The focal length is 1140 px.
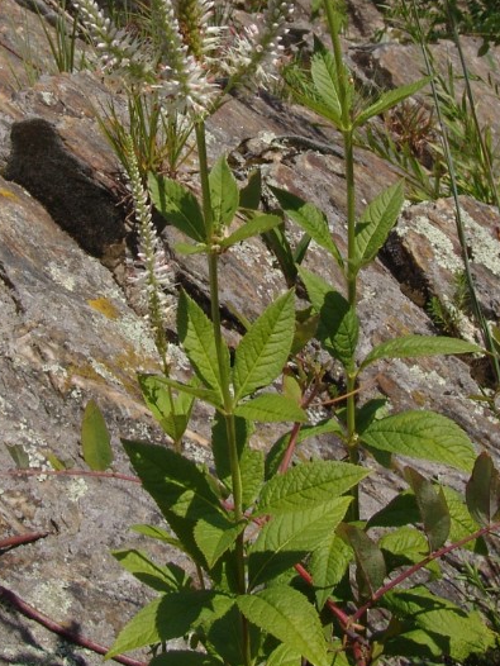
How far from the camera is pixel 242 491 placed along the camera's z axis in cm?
186

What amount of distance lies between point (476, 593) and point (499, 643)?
418 millimetres

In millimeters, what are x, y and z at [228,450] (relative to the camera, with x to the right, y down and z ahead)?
(-35, 183, 1864)

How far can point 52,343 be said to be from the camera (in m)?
2.80

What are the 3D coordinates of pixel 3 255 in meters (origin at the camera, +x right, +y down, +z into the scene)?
(-0.64, -0.20, 2.96)

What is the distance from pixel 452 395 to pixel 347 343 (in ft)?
4.03

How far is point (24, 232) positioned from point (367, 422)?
4.26 ft

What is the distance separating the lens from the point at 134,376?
9.35 ft

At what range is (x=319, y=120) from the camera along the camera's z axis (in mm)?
4628

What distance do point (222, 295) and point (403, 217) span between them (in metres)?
0.96

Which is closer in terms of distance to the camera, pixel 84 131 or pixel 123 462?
pixel 123 462

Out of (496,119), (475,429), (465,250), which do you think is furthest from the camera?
(496,119)

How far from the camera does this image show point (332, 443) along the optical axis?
2930 millimetres

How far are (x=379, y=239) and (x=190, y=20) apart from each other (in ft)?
2.09

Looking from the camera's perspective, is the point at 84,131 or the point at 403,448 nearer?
the point at 403,448

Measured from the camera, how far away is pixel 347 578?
2.27m

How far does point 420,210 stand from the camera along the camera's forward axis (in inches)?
154

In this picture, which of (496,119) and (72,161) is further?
(496,119)

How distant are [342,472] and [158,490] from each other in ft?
0.94

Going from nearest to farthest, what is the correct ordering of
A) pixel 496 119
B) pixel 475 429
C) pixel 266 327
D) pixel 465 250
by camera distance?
pixel 266 327 → pixel 465 250 → pixel 475 429 → pixel 496 119

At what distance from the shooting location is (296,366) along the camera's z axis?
9.89 ft

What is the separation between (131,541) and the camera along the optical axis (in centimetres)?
250

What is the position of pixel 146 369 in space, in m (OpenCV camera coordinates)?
(-0.26, 0.09, 2.91)
